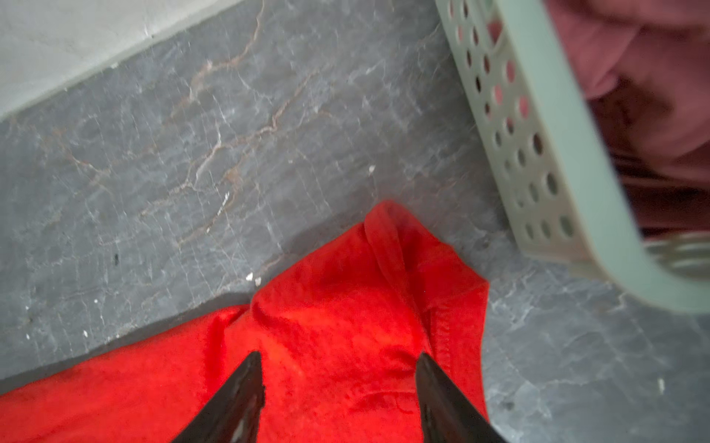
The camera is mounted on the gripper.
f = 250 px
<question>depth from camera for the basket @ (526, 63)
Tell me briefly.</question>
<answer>It's about 7.1 cm away.</answer>
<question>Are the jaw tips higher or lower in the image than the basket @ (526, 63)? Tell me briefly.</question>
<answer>The jaw tips are lower in the image.</answer>
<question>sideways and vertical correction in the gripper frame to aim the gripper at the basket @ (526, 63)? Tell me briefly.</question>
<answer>Shift 5.4 cm right and 9.3 cm up.</answer>
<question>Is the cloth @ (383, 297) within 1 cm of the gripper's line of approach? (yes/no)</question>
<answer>no</answer>
